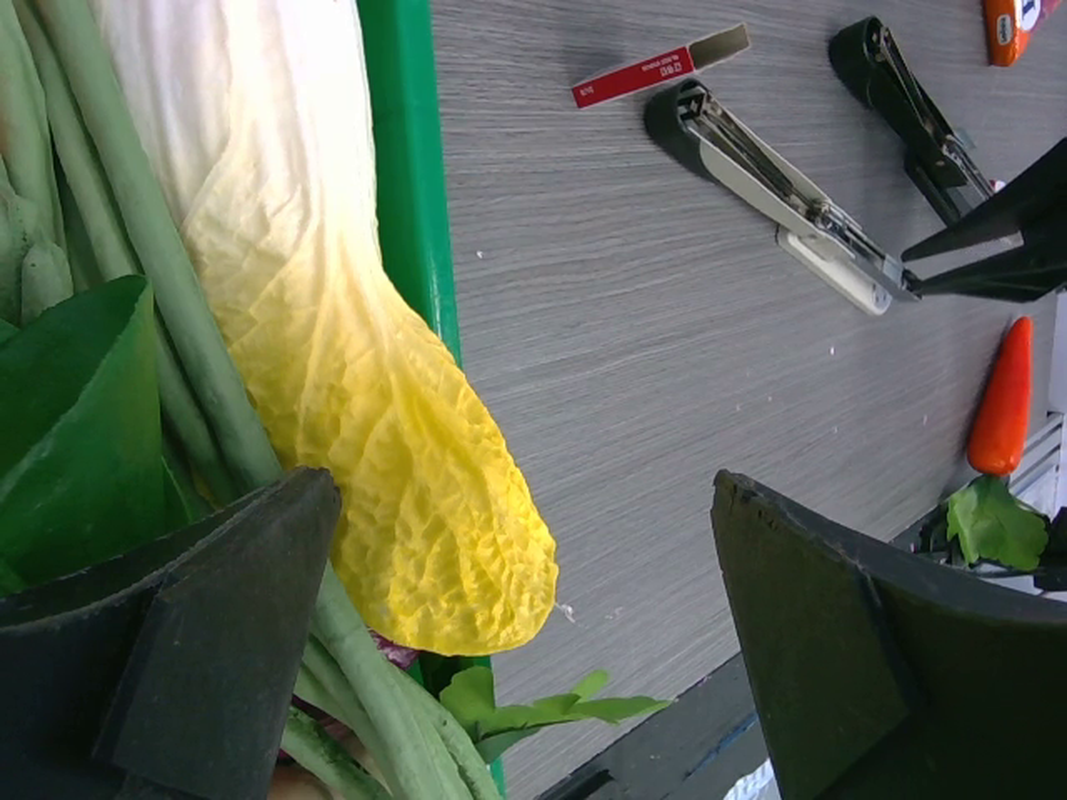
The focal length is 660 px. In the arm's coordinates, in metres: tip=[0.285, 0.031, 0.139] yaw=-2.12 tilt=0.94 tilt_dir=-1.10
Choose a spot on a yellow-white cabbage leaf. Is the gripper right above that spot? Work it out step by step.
Yellow-white cabbage leaf: at (335, 334)
Where the gripper would land: (459, 462)
Gap right in the image ≈ -0.028 m
Gap up in the image ≈ 0.033 m
Image right, in the arm's axes = (cos(yaw), sin(yaw)) = (cos(-2.12), sin(-2.12)) = (-0.522, -0.853)
Image up, in the arm's axes = (-sin(yaw), cos(yaw)) = (0.853, -0.522)
Move = gap right · image right + gap up · image up = -0.028 · (-0.522, -0.853) + 0.033 · (0.853, -0.522) = (0.043, 0.007) m
Goal = tip + move = (0.285, 0.031) + (0.043, 0.007) = (0.328, 0.038) m
Length of the move = √(0.043² + 0.007²) = 0.044 m
Lined up (within 0.02 m)? 0.044 ≥ 0.02, so no
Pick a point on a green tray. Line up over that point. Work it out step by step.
Green tray: at (402, 167)
Where the gripper would land: (459, 462)
Gap right in the image ≈ 0.003 m
Gap up in the image ≈ 0.081 m
Image right, in the arm's axes = (cos(yaw), sin(yaw)) = (cos(-2.12), sin(-2.12)) = (-0.522, -0.853)
Image up, in the arm's axes = (-sin(yaw), cos(yaw)) = (0.853, -0.522)
Move = gap right · image right + gap up · image up = 0.003 · (-0.522, -0.853) + 0.081 · (0.853, -0.522) = (0.068, -0.045) m
Goal = tip + move = (0.285, 0.031) + (0.068, -0.045) = (0.353, -0.014) m
Length of the move = √(0.068² + (-0.045)²) = 0.082 m
Lined up already (within 0.02 m)? 0.082 ≥ 0.02, so no
